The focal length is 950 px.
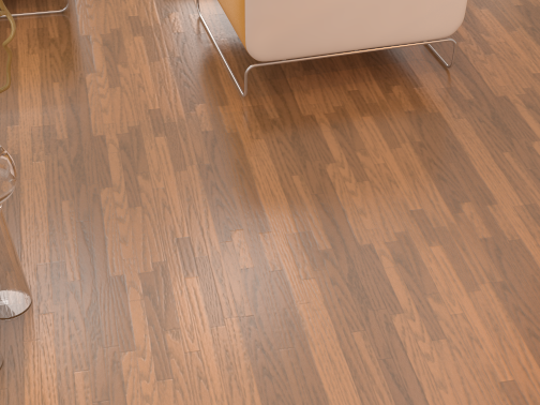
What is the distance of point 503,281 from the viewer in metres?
2.95

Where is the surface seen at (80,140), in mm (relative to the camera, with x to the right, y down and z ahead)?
(-696, -225, 3538)

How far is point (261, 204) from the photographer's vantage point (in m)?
3.25

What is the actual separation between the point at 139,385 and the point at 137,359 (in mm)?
98

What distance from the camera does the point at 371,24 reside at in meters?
3.72

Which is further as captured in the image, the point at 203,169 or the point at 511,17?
the point at 511,17

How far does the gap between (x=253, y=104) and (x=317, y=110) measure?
0.83 ft

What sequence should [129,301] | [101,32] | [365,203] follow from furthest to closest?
[101,32] > [365,203] > [129,301]

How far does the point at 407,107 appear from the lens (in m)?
3.76

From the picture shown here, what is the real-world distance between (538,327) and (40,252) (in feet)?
5.12

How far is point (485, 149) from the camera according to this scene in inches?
139

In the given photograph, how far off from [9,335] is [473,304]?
138 cm

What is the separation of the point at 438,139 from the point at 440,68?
0.55 metres

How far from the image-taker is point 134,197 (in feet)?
10.7

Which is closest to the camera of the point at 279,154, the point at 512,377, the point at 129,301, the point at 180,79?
the point at 512,377

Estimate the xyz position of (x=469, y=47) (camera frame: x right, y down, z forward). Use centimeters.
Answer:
(87, -67, 417)

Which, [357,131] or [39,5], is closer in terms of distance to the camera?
[357,131]

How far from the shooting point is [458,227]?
3160 mm

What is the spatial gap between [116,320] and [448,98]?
5.71 feet

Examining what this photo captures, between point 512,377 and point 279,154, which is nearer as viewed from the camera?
point 512,377

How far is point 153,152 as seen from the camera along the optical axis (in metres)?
3.49

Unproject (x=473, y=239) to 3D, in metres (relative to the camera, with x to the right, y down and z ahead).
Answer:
(0.67, 0.12, 3.11)

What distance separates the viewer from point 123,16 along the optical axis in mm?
4342
